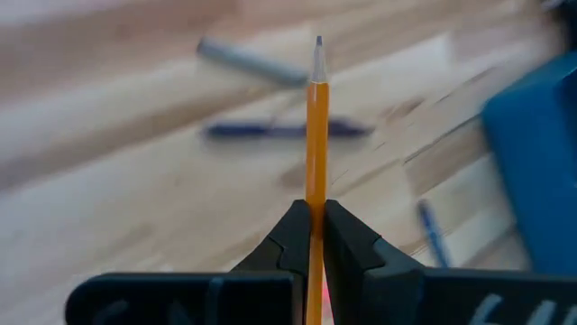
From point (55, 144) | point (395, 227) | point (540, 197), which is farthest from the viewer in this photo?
point (540, 197)

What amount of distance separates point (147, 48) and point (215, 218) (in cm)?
12.3

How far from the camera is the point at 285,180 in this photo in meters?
0.227

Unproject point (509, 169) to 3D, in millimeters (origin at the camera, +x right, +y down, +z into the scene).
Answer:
(233, 4, 307)

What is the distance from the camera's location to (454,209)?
29.7cm

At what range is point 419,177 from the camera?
279mm

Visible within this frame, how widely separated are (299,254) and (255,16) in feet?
0.672

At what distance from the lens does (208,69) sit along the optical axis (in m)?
0.206

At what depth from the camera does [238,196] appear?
213 mm

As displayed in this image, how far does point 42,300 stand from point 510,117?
397mm

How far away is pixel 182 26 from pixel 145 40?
0.087 ft

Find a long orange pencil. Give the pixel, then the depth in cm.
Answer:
(315, 135), 9.7 cm

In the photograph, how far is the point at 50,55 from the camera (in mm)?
171

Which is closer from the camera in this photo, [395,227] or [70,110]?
[70,110]

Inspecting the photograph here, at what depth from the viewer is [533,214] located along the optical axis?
1.005ft

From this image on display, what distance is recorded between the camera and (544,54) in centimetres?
36.4

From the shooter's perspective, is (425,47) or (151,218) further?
(425,47)

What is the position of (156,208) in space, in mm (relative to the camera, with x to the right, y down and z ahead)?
(-88, 28, 192)
